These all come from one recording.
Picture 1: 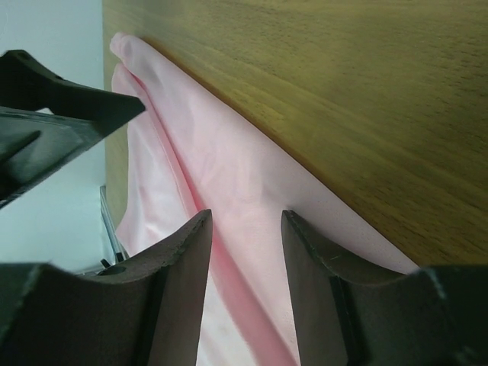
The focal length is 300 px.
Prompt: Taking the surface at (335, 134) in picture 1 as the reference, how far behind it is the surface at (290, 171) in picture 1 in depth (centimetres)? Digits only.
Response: 3.1

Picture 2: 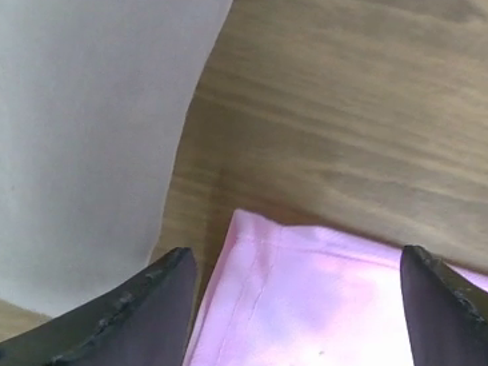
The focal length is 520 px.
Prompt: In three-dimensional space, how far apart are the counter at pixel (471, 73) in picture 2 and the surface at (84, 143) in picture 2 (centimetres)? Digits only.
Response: 13.4

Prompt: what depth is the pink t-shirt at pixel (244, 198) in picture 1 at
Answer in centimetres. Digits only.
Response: 19.1

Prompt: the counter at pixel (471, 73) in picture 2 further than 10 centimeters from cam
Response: Yes.

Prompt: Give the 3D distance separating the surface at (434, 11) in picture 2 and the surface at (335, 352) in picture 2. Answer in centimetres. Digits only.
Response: 13.4

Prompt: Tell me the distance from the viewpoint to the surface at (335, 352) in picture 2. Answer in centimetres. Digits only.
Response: 20.4

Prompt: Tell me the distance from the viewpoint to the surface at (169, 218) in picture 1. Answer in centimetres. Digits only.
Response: 31.2

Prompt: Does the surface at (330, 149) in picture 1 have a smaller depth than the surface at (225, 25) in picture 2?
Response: Yes.

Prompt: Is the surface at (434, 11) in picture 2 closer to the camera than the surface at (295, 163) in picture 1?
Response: No.

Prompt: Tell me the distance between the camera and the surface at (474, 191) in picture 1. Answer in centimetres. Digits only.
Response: 8.3

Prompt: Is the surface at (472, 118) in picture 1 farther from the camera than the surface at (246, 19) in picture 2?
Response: No.

